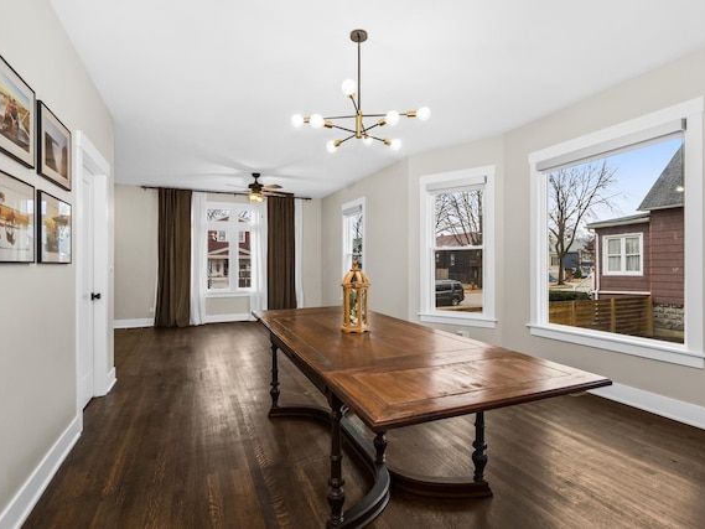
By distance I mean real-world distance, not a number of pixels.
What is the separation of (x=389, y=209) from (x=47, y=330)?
4.10 meters

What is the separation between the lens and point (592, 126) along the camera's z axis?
10.6 feet

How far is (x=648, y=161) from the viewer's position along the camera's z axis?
301 cm

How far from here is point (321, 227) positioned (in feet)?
26.9

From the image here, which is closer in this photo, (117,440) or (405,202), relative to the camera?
(117,440)

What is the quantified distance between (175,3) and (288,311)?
6.79ft

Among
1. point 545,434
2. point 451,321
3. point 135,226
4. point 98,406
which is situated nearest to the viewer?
point 545,434

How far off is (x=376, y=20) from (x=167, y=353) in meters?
4.49

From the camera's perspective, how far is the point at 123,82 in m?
3.03

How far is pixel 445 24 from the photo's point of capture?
2.27 meters

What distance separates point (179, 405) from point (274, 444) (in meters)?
1.13

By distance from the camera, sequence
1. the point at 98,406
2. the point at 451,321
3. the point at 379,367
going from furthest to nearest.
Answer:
the point at 451,321 > the point at 98,406 > the point at 379,367

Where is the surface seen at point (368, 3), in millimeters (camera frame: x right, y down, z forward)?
(88, -1400, 2086)

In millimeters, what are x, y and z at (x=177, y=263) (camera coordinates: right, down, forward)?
(-3099, -23, 7023)

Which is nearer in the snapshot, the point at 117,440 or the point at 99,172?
the point at 117,440

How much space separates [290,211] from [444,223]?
12.7 feet

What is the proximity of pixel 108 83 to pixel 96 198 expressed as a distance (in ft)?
3.08

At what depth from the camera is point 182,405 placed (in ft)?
10.5

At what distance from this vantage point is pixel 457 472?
2.12 meters

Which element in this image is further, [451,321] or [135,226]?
[135,226]

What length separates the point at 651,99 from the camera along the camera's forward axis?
2830 millimetres

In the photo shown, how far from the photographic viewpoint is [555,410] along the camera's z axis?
118 inches

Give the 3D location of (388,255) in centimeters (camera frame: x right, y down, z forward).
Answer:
(51, -12, 546)
